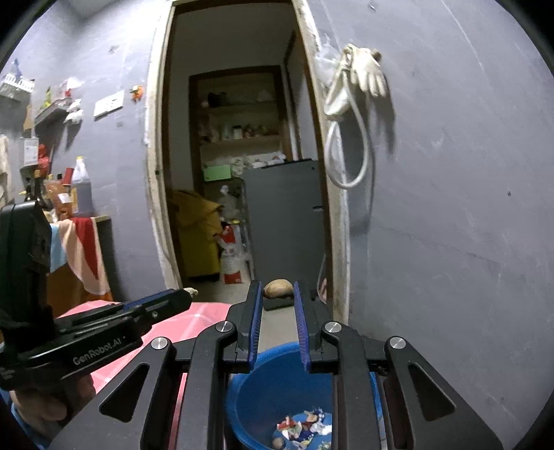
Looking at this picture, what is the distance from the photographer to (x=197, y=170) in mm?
1857

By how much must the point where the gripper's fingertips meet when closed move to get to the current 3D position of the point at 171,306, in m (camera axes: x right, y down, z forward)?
(-0.080, 0.022, 0.013)

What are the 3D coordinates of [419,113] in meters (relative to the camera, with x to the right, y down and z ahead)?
(0.389, -0.318, 0.411)

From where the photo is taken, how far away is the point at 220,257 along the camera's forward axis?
1.760 meters

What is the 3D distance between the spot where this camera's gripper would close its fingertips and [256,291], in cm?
2.4

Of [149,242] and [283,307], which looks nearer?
[149,242]

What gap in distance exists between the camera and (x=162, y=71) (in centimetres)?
65.8

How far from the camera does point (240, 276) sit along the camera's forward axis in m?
1.715

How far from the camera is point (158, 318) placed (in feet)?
0.412

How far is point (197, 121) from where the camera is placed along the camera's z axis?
1.799 metres

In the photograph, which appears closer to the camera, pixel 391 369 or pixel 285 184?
pixel 391 369

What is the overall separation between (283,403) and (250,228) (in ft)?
2.886

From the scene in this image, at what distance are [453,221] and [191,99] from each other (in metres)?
2.275

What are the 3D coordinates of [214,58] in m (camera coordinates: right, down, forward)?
(-0.597, -1.708, 1.532)

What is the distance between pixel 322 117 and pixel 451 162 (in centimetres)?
56.6

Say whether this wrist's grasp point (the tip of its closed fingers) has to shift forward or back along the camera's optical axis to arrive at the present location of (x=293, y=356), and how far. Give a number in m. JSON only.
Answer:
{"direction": "forward", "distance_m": 0.262}

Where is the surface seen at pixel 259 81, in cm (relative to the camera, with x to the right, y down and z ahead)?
(-15.8, -154.9, 182.3)

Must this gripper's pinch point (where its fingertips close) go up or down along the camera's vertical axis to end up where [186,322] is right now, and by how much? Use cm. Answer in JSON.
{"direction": "down", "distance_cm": 14.3}

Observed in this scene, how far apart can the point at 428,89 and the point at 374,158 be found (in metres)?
0.363

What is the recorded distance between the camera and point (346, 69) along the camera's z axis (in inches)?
21.68

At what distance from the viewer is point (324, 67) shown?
24.68 inches

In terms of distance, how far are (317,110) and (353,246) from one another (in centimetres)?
59.6

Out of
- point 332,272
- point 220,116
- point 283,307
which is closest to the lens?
point 332,272

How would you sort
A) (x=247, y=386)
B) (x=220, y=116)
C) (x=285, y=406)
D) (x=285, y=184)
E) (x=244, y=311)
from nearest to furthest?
(x=244, y=311) < (x=247, y=386) < (x=285, y=406) < (x=285, y=184) < (x=220, y=116)

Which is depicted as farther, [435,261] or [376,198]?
[376,198]

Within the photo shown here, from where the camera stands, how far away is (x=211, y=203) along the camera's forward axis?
5.475 feet

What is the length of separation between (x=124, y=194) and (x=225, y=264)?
1.123 metres
